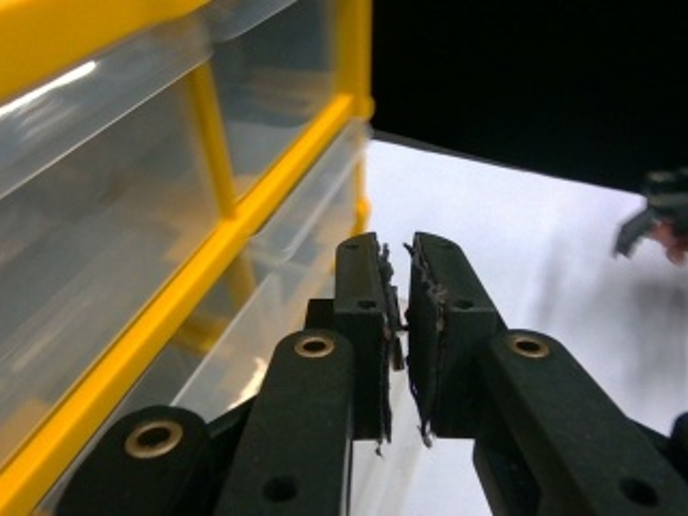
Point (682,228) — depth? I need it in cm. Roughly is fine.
About 36 cm.

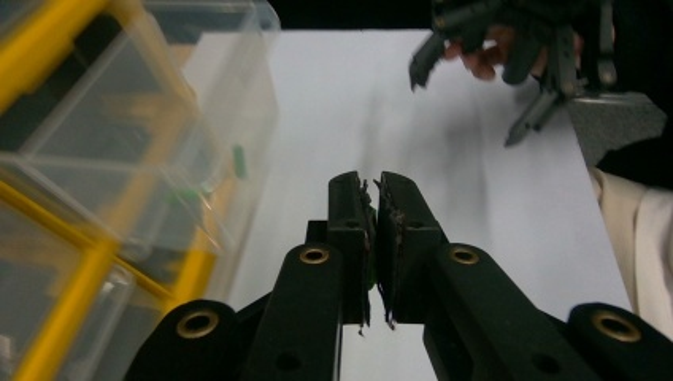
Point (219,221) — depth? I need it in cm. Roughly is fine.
About 17 cm.

